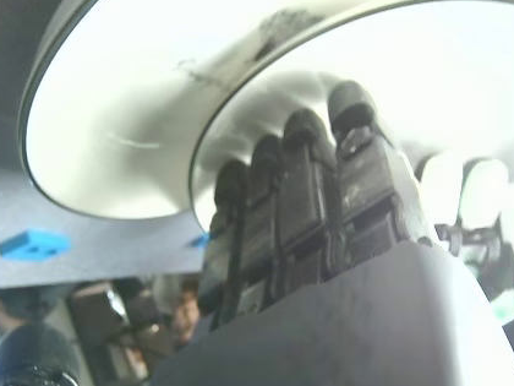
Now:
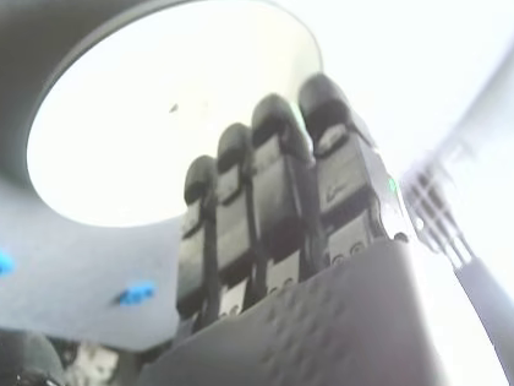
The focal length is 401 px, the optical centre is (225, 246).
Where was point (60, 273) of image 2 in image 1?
[126, 236]
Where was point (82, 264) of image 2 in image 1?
[150, 225]
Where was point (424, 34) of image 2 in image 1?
out of view
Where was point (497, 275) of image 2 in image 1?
out of view
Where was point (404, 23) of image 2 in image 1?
out of view
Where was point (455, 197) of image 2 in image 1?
out of view
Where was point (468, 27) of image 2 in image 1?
out of view
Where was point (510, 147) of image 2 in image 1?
out of view
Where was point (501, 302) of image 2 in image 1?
out of view
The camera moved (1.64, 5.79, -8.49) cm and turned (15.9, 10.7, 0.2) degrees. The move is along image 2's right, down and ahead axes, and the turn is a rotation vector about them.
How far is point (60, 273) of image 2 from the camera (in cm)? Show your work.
Match in image 1: (126, 236)
Lens distortion: small
Without the rotation = (126, 236) rotated by (-15.9, -10.7, -0.2) degrees = (36, 354)
Parallax in y = 354 - 273 = 81 px
Pixels from centre = 354 - 246 = 108 px
Depth = (focal length · move down - pixels from centre · move ahead) / parallax = (401 · 5.79 - 108 · (-8.49)) / 81 = (2321.79 - (-916.92)) / 81 = 3238.71 / 81 = 40.0 cm
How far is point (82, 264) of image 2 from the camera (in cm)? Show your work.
Match in image 1: (150, 225)
Lens distortion: small
Without the rotation = (150, 225) rotated by (-15.9, -10.7, -0.2) degrees = (65, 341)
Parallax in y = 341 - 264 = 77 px
Pixels from centre = 341 - 246 = 95 px
Depth = (focal length · move down - pixels from centre · move ahead) / parallax = (401 · 5.79 - 95 · (-8.49)) / 77 = (2321.79 - (-806.55)) / 77 = 3128.34 / 77 = 40.6 cm
